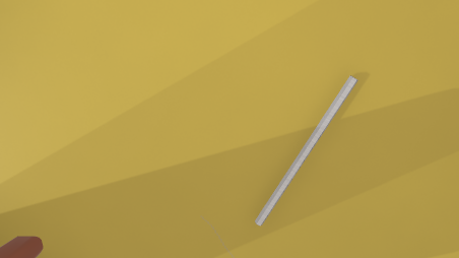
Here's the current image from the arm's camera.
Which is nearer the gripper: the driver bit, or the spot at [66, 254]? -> driver bit
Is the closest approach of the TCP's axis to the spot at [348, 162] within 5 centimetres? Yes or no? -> Yes
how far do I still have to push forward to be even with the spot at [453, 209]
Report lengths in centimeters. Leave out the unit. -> 9.1
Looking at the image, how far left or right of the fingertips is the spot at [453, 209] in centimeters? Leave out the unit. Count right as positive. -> 7.3
